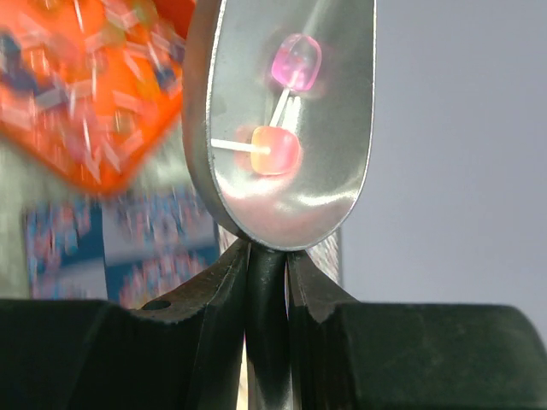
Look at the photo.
**Is the surface at (44, 279) more distant from the camera than 10 centimeters? Format: JSON**
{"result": true}

**From where this photo was taken, how far away is the surface at (391, 222) in cm? Format: JSON**
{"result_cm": 47.3}

**Work out how far the surface at (325, 214) is from the camera's viewpoint. Use cm. Format: JSON**
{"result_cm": 14.0}

